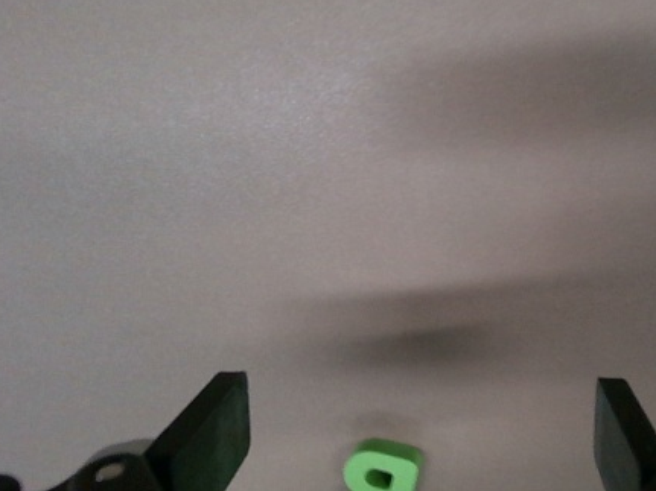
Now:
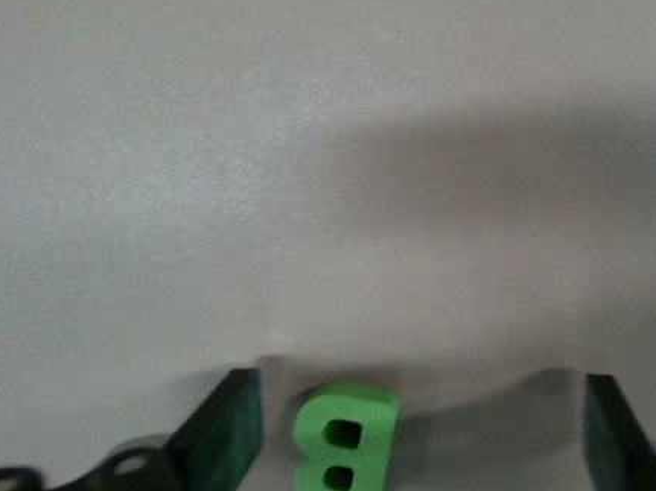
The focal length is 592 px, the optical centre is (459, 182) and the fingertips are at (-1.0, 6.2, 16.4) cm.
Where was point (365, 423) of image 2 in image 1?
[395, 473]
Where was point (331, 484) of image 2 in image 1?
out of view
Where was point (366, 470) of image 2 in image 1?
out of view
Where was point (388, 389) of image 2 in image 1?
[413, 446]
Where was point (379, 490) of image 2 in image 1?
out of view
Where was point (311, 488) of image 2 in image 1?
out of view
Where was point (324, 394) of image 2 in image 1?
[366, 451]
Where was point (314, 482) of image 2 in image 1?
out of view
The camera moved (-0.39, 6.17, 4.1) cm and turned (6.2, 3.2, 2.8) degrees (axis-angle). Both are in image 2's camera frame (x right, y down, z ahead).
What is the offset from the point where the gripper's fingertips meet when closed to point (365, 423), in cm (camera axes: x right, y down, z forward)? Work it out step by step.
Same point in image 1: (395, 473)
Lens distortion: small
Without the rotation = (395, 473) rotated by (-6.2, -3.2, -2.8) degrees = (373, 564)
Disparity in y = 564 - 423 = 141 px
Pixels from centre = 564 - 182 = 382 px
Depth = (focal length * move down - pixels from centre * move ahead) / disparity = (592 * 6.17 - 382 * 4.1) / 141 = (3652.64 - 1566.2) / 141 = 2086.44 / 141 = 14.8 cm
Right of the camera = (x - centre x) * depth / focal length = (365 - 459) * 14.8 / 592 = -2.4 cm
Down from the camera = (y - centre y) * depth / focal length = (423 - 182) * 14.8 / 592 = 6.0 cm
From the fingertips = (right, down, depth) - fingertips = (-2.4, 6.0, 14.8) - (-1.0, 6.2, 16.4) = (-1.4, -0.2, -1.6) cm
Between the fingers? yes
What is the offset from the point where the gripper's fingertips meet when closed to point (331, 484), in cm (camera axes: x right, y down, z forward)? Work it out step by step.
Same point in image 1: out of view, so can't triangulate
Depth ~ 14.8 cm
Right of the camera = (x - centre x) * depth / focal length = (331 - 459) * 14.8 / 592 = -3.2 cm
Down from the camera = (y - centre y) * depth / focal length = (484 - 182) * 14.8 / 592 = 7.6 cm
From the fingertips = (right, down, depth) - fingertips = (-3.2, 7.6, 14.8) - (-1.0, 6.2, 16.4) = (-2.2, 1.4, -1.6) cm
Between the fingers? maybe
